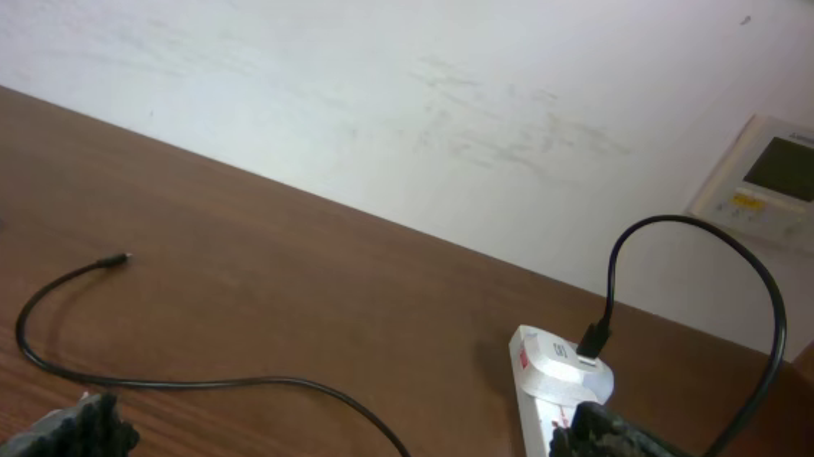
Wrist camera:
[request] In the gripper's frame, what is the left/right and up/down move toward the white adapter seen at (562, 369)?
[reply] 15.8 cm to the right, 15.4 cm down.
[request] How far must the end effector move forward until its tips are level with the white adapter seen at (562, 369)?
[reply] 20.7 cm.
